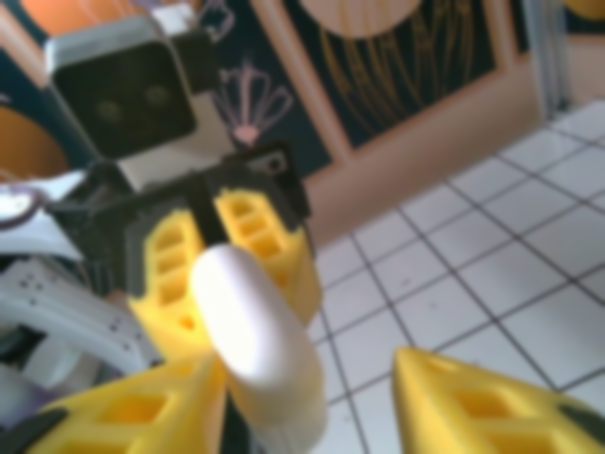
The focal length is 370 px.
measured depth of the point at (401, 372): 84 millimetres.
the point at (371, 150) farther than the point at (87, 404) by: 661 millimetres.
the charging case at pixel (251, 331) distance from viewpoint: 87 millimetres.
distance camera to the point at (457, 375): 73 millimetres.
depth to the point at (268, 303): 94 millimetres.
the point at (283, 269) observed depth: 127 millimetres.
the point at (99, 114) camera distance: 133 millimetres.
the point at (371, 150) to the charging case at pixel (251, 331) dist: 680 millimetres.
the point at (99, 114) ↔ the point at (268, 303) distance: 96 millimetres.
